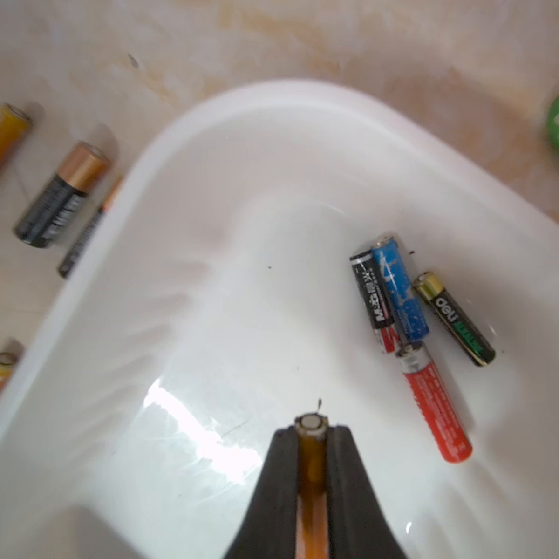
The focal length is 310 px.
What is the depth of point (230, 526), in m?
0.149
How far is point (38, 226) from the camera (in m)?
0.140
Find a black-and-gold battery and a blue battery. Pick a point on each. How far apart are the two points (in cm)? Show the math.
Black-and-gold battery: at (56, 204), depth ≈ 13.9 cm
Blue battery: at (406, 305), depth ≈ 12.9 cm
Difference across the image ≈ 15.9 cm
Depth difference = 13.9 − 12.9 = 1.0 cm
Total distance = √(difference across the image² + depth difference²) = √(15.9² + 1.0²) = 15.9 cm
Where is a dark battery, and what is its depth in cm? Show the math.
Position in the image: (366, 270)
Edge pixels: (360, 252), (392, 352)
Size in pixels = √((392 − 360)² + (352 − 252)²) = 105 px
Actual size ≈ 4.2 cm
Depth = focal length × actual size / size in pixels = 310 × 4.2 / 105 = 12.4 cm
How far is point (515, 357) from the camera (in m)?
0.137
